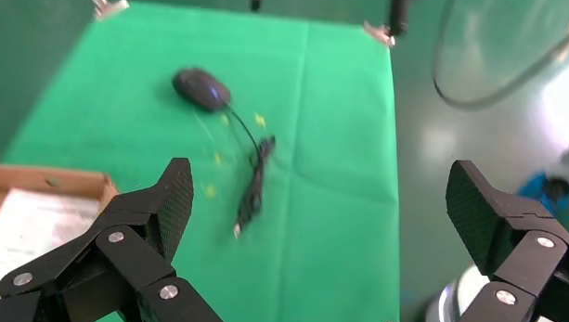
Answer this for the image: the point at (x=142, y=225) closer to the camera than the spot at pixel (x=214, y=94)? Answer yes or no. yes
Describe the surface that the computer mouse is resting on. It is resting on a green sheet spread over a darker, shiny surface.
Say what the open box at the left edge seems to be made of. Brown cardboard
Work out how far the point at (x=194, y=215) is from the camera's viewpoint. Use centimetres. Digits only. 54.8
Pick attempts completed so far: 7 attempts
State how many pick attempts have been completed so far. 7 attempts
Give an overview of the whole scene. A dark computer mouse with its cord bundled up lies on a flat work area, with a few small yellow marks nearby. Part of an open box holding something white is at the left, and a loose dark cable curves across the upper right. Two black gripper fingers reach in from the lower corners.
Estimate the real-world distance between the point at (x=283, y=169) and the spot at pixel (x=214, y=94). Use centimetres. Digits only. 16.8
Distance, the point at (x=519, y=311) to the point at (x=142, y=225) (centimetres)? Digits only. 9.5
